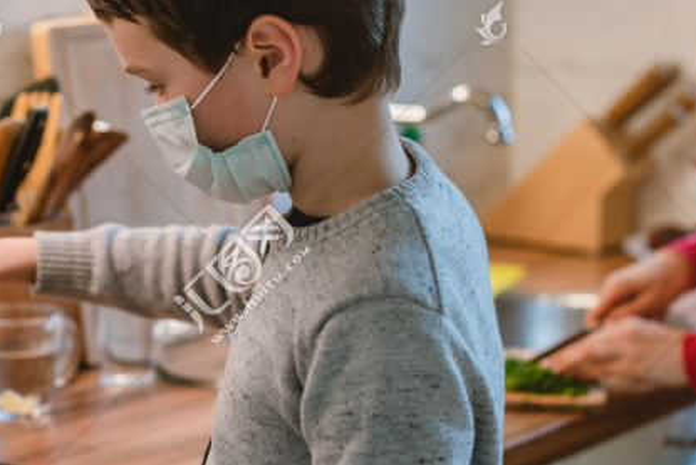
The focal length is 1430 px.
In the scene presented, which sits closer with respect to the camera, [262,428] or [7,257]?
[262,428]

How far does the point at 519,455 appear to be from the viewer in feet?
5.21

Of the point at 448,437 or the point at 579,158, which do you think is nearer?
the point at 448,437

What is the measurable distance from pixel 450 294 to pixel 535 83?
1813 mm

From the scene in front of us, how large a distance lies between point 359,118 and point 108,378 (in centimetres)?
91

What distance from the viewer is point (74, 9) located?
6.12 ft

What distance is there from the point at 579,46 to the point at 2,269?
1562 millimetres

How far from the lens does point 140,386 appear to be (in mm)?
1778

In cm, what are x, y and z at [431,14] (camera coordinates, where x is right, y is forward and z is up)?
(14, 247, 37)

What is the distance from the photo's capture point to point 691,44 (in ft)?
8.31

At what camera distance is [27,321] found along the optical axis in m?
1.59

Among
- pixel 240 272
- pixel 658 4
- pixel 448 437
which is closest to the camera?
pixel 448 437

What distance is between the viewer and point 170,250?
1.33 m

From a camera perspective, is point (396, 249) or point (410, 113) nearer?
point (396, 249)

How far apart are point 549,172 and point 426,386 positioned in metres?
1.76

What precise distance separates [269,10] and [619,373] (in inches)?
39.2

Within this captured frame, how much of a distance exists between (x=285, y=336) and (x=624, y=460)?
996mm

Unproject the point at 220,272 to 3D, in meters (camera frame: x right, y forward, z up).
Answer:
(-0.12, 1.29, -0.04)

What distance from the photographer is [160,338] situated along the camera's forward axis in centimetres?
186

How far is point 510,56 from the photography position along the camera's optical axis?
2716mm

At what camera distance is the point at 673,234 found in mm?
2297

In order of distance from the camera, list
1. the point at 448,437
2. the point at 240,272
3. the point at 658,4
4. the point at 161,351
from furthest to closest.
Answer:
the point at 658,4
the point at 161,351
the point at 240,272
the point at 448,437

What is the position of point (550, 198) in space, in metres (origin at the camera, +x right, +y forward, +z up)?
(0.36, 2.60, 0.06)
